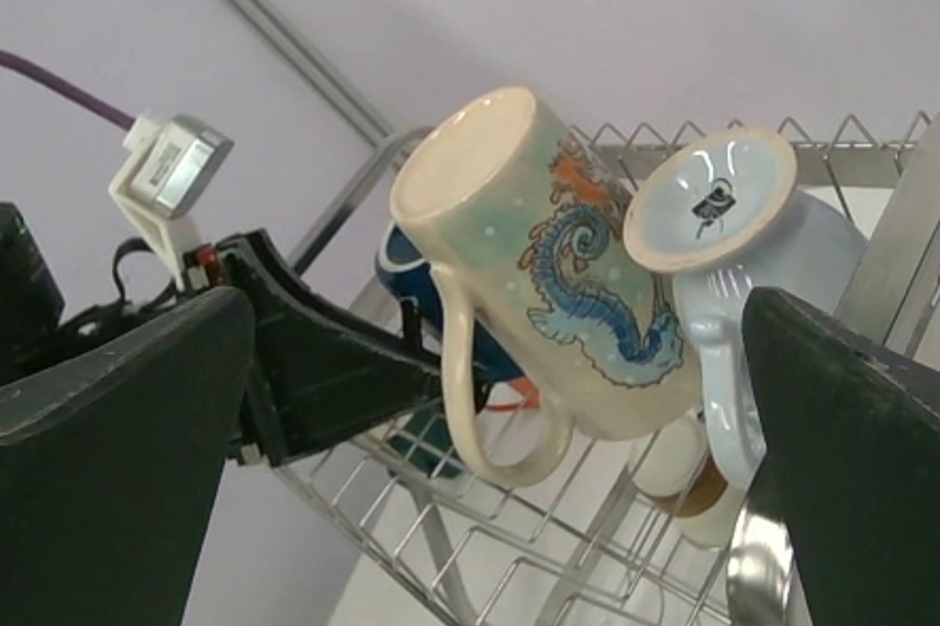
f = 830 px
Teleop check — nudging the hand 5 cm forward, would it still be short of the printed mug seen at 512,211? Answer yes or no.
Yes.
